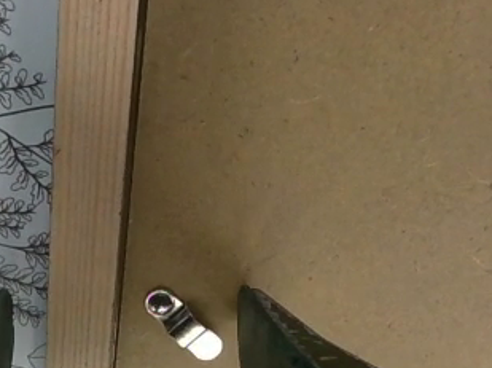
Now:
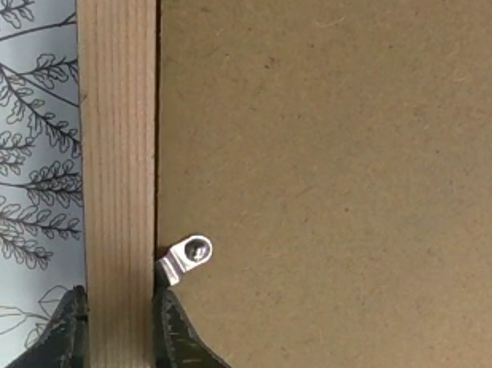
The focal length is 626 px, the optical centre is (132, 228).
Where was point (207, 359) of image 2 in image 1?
on the gripper
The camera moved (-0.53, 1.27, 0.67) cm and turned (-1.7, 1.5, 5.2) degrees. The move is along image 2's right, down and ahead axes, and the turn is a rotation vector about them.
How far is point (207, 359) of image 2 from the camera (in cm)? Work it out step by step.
In image 1: it moves with the camera, so can't triangulate
Depth ≈ 10.1 cm
